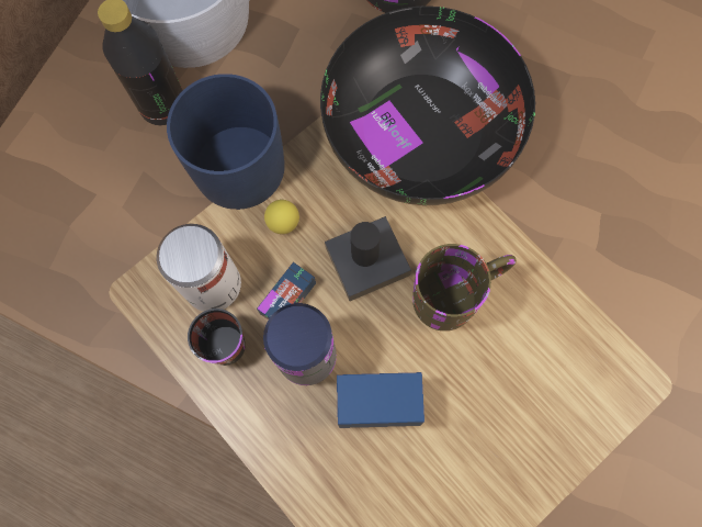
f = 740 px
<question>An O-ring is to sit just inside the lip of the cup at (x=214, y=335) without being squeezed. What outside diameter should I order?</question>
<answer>Roughly 5 cm.</answer>
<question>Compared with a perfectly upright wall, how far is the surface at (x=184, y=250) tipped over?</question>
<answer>Roughly 90 deg.</answer>
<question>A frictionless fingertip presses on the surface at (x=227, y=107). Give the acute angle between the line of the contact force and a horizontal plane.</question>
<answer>Roughly 2 deg.</answer>
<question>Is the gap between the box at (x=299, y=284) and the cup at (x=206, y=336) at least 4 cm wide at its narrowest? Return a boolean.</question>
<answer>False</answer>
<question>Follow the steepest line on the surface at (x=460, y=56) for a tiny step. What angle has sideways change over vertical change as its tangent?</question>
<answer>Roughly 49 deg.</answer>
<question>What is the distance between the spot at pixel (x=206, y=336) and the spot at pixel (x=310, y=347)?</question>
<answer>Roughly 17 cm.</answer>
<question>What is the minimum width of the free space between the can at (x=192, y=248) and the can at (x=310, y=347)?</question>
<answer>Roughly 7 cm.</answer>
